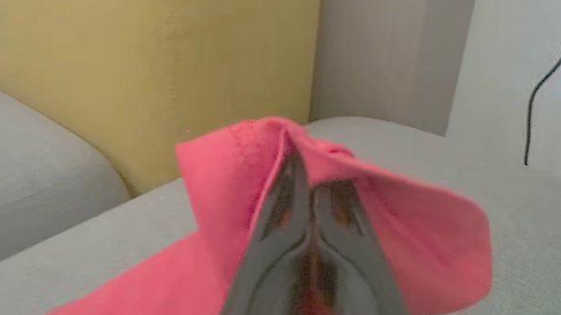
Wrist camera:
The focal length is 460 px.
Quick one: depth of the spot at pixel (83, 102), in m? Somewhere near 0.628 meters.
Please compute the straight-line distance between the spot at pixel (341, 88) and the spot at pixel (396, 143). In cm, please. 19.7 centimeters or so.
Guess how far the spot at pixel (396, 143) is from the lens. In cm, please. About 57.8 centimeters from the camera.
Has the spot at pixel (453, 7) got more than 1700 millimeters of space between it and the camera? No
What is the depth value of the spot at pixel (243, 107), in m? Roughly 0.620 meters.
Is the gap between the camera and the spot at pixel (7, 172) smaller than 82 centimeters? Yes
